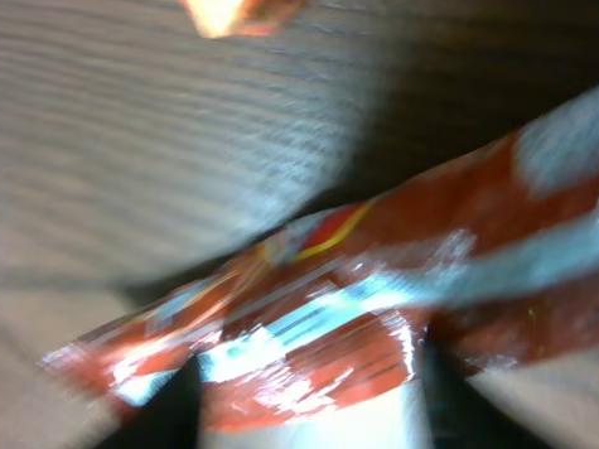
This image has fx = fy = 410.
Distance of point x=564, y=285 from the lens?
3.0 inches
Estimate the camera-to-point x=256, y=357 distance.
4.0 inches
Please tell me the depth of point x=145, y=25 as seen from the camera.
3.9 inches
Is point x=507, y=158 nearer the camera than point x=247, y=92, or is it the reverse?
Point x=507, y=158
